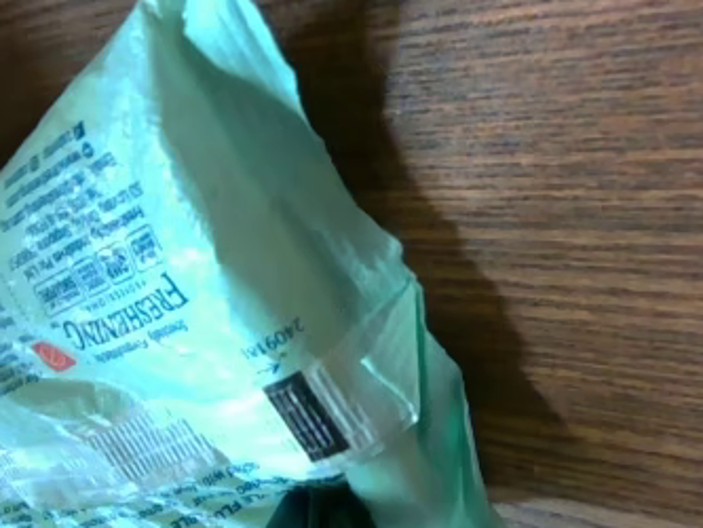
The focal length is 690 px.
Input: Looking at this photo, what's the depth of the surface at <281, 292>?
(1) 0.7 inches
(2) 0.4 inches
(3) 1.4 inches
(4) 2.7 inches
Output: (4) 2.7 inches
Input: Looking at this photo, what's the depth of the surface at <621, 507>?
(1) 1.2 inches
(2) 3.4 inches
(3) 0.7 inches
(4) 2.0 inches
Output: (2) 3.4 inches
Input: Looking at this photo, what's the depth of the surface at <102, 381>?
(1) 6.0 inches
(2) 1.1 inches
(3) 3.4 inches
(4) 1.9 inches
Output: (3) 3.4 inches
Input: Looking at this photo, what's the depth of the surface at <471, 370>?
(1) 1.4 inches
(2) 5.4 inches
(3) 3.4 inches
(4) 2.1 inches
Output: (3) 3.4 inches
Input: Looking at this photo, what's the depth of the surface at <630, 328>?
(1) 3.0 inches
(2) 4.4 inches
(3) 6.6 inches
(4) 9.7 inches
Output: (1) 3.0 inches
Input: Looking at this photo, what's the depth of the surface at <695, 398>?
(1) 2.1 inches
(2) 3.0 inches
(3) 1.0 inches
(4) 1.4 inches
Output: (2) 3.0 inches
